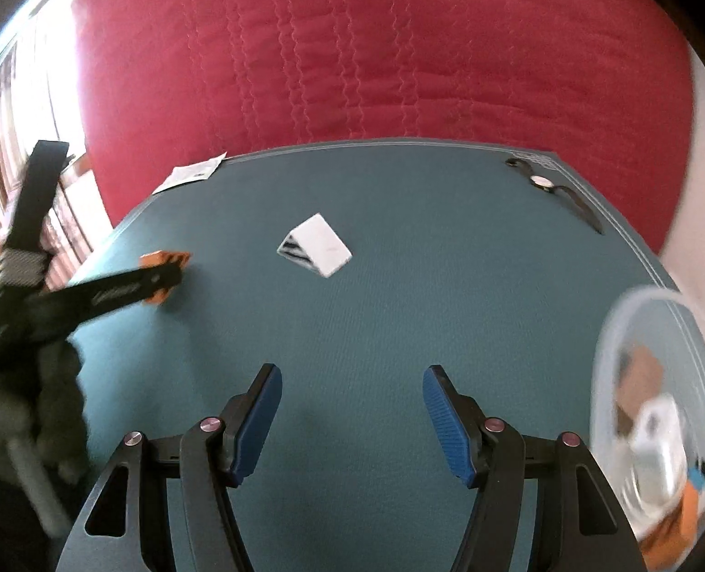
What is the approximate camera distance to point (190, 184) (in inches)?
15.98

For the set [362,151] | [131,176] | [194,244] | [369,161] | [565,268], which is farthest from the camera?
[131,176]

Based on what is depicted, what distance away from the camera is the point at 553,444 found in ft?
0.199

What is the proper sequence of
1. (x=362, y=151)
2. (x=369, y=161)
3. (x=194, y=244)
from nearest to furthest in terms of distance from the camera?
(x=194, y=244) < (x=369, y=161) < (x=362, y=151)

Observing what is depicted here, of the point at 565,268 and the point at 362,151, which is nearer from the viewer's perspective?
the point at 565,268

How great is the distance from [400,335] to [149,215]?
0.417 m

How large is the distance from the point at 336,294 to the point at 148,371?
14.3cm

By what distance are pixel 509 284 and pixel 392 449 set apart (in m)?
0.133

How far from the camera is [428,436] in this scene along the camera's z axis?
11.2cm

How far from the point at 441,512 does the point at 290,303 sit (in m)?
0.150

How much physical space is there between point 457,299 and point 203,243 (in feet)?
0.783

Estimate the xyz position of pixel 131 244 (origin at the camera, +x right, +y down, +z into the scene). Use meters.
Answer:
(-0.296, -0.059, 0.290)

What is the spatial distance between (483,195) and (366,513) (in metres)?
0.292

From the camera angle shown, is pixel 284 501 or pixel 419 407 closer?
pixel 284 501

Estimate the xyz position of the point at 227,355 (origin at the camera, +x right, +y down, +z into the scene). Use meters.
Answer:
(-0.076, 0.042, 0.156)

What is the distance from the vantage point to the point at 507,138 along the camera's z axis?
0.397 meters

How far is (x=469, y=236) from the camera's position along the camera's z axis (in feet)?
0.711

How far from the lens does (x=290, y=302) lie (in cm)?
18.3

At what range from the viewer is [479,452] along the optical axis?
0.201 ft

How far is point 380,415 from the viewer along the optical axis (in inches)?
4.85

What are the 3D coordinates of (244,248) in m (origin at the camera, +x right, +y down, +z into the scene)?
(-0.096, -0.034, 0.237)

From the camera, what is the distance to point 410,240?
21.8 centimetres

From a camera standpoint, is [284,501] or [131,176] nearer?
[284,501]
